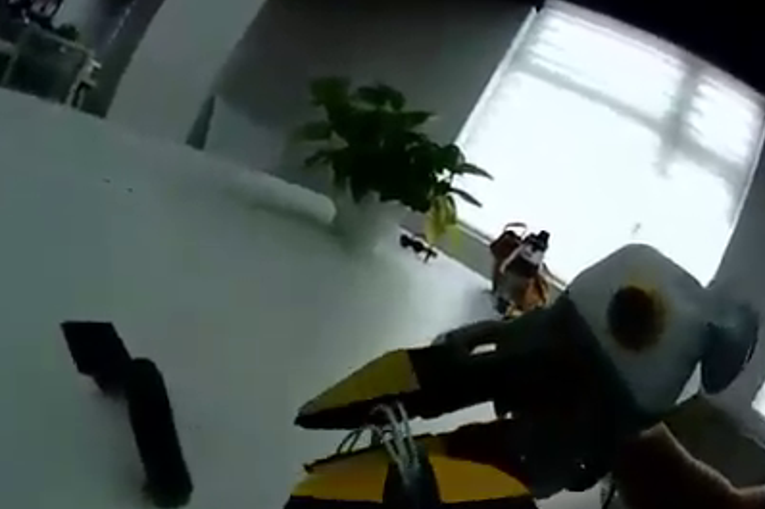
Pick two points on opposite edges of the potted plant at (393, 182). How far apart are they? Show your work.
Physical span: about 44.4 cm
Edge pixels: (311, 94), (441, 233)
Span in pixels = sqrt((441 - 311)^2 + (233 - 94)^2) = 190 px
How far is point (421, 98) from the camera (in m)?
2.495
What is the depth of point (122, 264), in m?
0.264
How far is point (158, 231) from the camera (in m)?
0.360
